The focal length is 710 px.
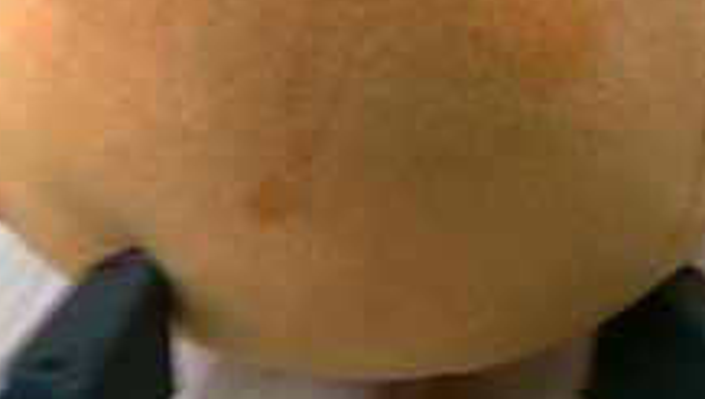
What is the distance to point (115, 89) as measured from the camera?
0.077 metres

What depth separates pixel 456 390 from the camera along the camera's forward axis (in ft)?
0.409

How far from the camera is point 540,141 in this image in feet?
0.219

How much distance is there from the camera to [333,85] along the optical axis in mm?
69

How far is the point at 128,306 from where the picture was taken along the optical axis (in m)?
0.078

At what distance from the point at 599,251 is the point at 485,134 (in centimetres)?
1.8

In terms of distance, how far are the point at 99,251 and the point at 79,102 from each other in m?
0.024

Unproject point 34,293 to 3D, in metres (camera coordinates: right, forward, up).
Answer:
(-0.078, 0.168, -0.023)

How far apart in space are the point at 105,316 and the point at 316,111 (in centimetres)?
3.2

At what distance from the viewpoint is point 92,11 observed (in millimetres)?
75

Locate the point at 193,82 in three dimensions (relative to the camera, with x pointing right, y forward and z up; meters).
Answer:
(-0.016, 0.073, 0.012)

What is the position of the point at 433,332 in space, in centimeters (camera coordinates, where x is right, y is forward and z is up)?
(0.9, 7.9, -1.5)

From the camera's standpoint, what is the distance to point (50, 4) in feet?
0.256

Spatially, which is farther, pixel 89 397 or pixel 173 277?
pixel 173 277

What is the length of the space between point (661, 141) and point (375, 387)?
78 mm

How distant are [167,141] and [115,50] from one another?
0.011 meters

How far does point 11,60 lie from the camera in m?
0.083

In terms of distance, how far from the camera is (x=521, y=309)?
0.251 feet
